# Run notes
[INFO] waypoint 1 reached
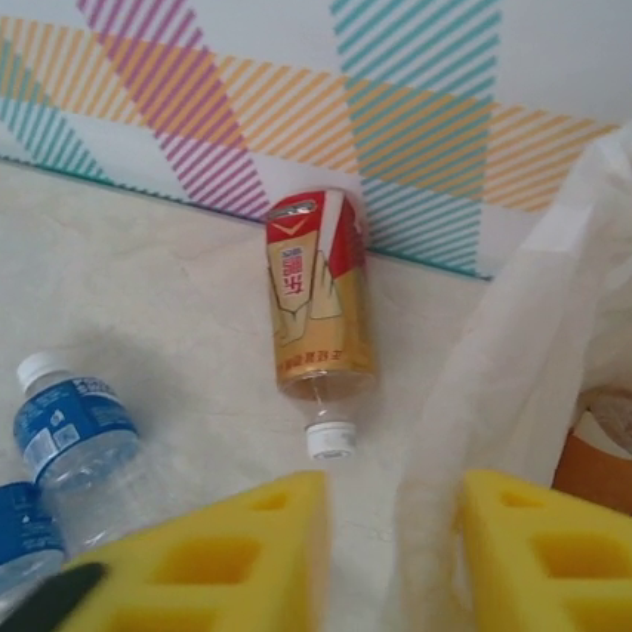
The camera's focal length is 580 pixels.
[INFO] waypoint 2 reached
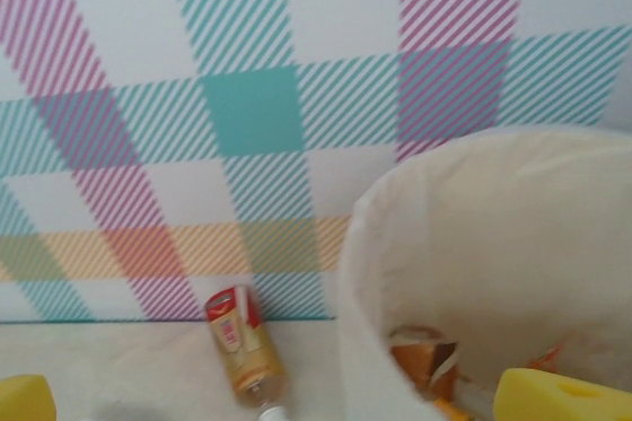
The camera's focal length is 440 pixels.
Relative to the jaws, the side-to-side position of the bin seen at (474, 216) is 15.7 cm right.
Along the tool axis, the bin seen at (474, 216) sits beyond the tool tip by 24.0 cm.
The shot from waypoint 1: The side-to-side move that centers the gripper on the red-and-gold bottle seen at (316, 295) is 4.8 cm left.
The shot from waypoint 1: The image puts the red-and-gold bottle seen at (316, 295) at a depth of 38.0 cm.
